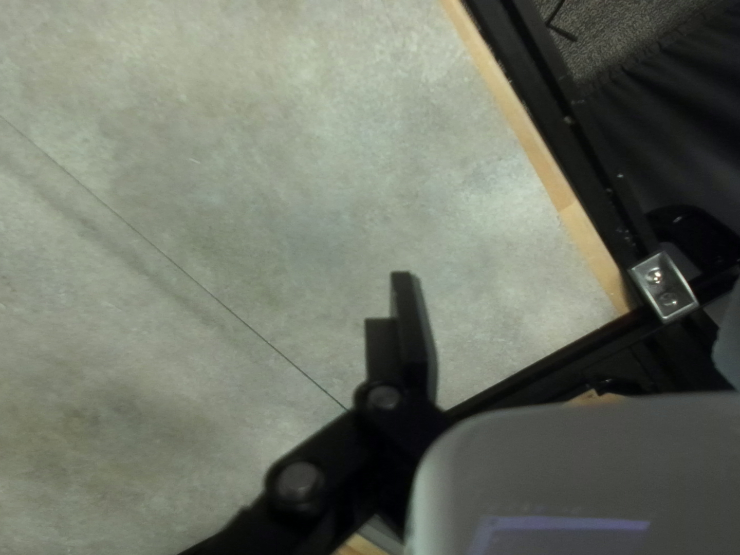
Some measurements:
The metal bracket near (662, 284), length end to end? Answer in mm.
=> 34
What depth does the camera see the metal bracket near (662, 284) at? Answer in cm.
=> 28.2
